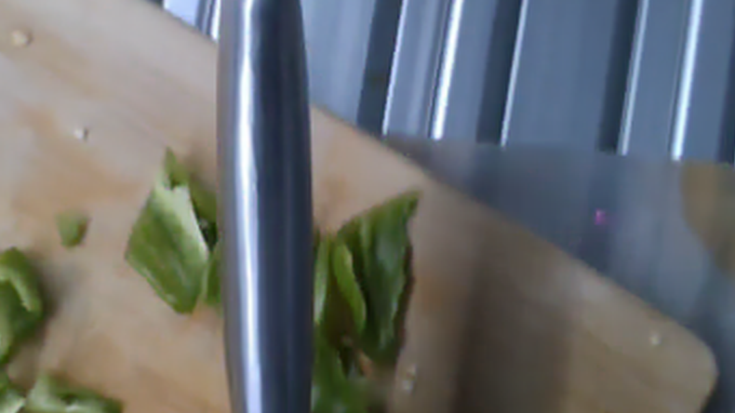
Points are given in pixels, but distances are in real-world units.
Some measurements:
Between the point at 701,321 and the point at 621,46, the distance is 9.5 cm.
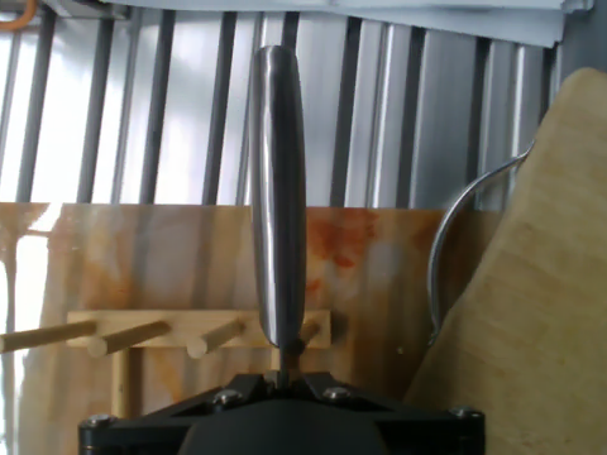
Between the point at 391,62 and the point at 449,123, the distance is 5.3 cm.
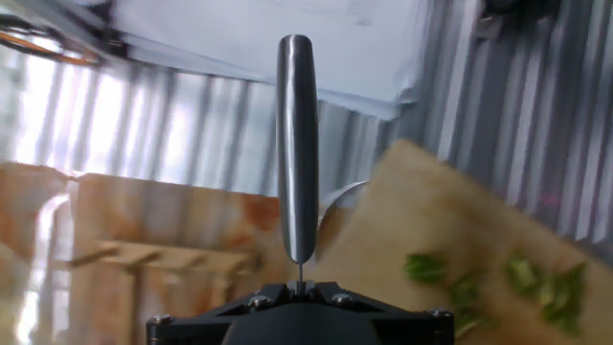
Between the point at 352,31 and the point at 433,251, the distance is 24.7 cm.
